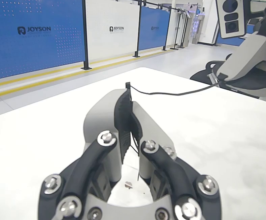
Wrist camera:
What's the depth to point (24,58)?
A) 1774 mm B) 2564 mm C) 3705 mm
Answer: A
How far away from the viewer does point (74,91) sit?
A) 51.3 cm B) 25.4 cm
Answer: A
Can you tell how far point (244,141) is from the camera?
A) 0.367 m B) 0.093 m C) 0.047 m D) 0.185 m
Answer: A
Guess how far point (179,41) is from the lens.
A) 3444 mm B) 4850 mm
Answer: B
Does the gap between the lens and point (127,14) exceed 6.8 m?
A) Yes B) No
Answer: B
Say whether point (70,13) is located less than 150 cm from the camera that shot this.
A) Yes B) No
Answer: B
